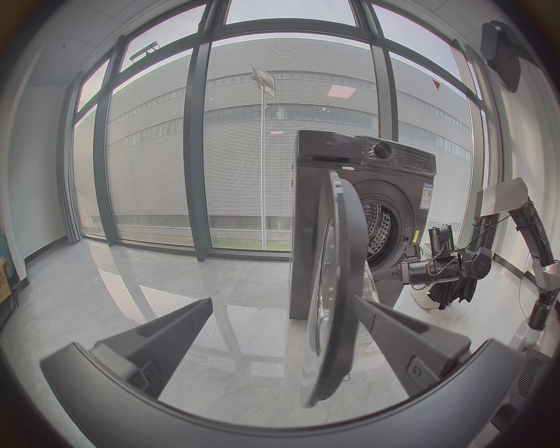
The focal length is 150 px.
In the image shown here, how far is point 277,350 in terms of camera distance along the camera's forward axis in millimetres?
530

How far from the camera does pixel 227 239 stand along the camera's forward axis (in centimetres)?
128.5

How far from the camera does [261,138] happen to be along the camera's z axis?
1018 millimetres

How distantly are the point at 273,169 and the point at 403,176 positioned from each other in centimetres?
84.6

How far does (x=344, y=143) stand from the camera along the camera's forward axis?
1.386 feet

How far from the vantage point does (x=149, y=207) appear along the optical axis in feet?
3.970

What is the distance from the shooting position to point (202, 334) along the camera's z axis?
0.573 m

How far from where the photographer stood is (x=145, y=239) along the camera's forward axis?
1327mm

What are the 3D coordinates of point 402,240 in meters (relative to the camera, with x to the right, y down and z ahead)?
(0.515, 0.070, 0.525)

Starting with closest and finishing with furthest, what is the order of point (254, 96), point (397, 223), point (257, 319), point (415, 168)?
point (415, 168) → point (397, 223) → point (257, 319) → point (254, 96)

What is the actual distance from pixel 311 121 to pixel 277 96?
319mm

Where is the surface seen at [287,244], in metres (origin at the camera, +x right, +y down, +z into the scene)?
(0.068, 0.177, 1.269)

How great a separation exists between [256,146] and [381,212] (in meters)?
0.927

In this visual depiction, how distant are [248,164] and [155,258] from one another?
1218 millimetres

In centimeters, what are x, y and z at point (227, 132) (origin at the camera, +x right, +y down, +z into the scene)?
(-39.1, -68.9, 101.0)

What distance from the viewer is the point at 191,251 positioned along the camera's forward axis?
1.256m

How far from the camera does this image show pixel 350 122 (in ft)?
3.087

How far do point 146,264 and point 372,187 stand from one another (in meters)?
1.685

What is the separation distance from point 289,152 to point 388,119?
0.788m

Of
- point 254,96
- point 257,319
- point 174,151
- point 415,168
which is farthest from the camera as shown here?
point 174,151

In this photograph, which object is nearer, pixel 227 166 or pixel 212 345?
pixel 212 345

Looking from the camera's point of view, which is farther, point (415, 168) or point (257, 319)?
point (257, 319)

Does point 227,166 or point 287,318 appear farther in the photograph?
point 227,166
